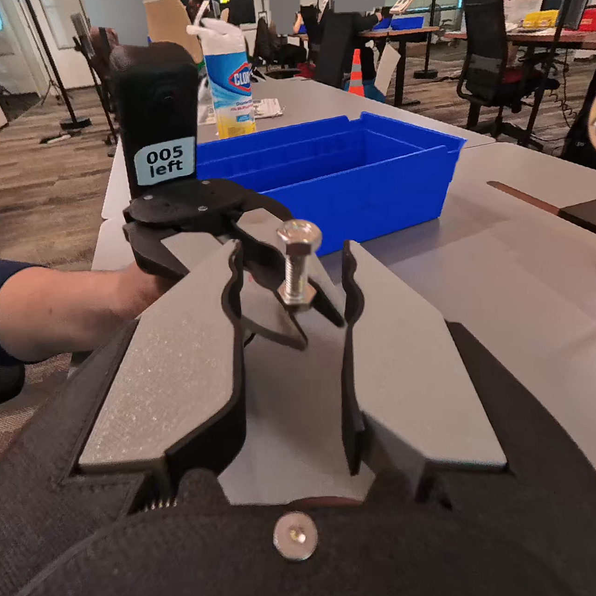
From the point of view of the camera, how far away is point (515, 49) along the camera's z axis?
255.7 cm

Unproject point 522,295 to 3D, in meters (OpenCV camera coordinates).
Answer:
(0.216, -0.005, 0.364)

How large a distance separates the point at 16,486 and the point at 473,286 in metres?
0.39

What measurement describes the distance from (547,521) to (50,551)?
0.07 m

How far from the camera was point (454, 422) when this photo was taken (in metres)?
0.07

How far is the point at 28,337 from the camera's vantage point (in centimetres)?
32.3

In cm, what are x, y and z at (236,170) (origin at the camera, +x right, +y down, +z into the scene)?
(-9.1, -19.0, 53.2)

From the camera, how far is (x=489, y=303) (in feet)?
1.18

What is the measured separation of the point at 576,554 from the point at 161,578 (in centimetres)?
5.5

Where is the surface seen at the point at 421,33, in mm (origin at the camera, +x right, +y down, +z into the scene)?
(1299, -2824, 3805)

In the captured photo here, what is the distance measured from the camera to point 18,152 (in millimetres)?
3821

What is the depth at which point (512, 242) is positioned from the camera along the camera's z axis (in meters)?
0.44

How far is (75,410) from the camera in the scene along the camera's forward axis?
0.07m

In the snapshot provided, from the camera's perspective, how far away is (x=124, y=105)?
19.4 cm

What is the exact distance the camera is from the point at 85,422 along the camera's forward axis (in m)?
0.07
